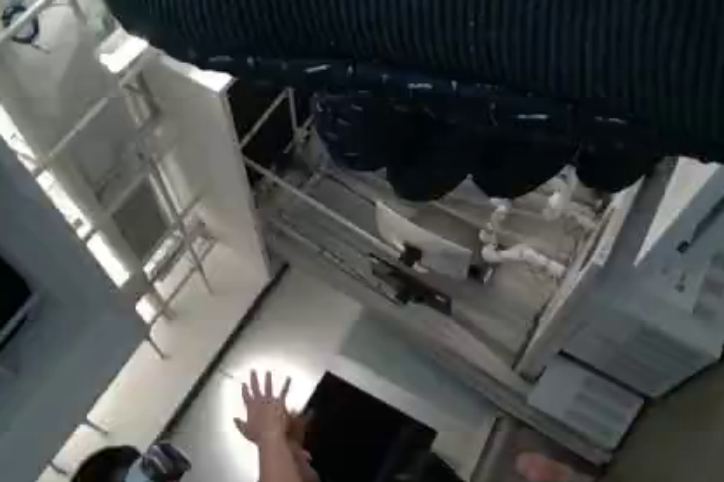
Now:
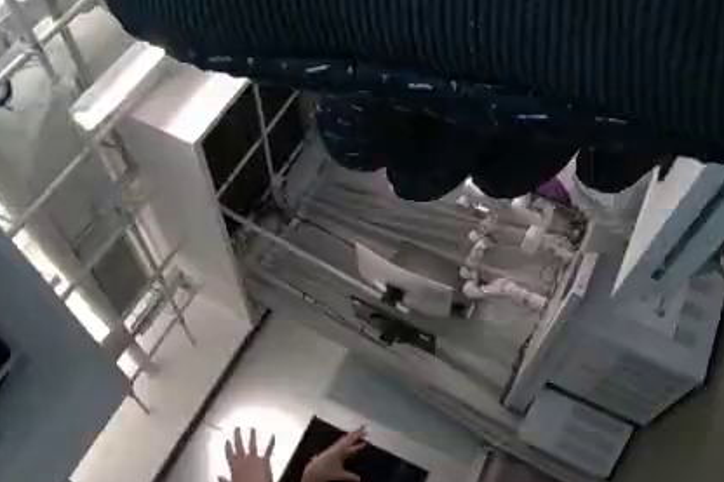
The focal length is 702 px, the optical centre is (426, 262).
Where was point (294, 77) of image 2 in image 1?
on the gripper
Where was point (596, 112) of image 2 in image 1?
on the gripper
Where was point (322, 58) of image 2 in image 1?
on the gripper
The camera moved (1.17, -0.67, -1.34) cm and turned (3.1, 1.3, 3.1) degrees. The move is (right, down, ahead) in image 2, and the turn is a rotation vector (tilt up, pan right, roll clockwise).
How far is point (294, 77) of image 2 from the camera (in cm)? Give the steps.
Same point in image 1: it moves with the camera, so can't triangulate
Depth by eye ≈ 8.2 cm
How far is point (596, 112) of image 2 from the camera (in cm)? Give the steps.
Same point in image 1: it moves with the camera, so can't triangulate
Depth by eye ≈ 6.9 cm
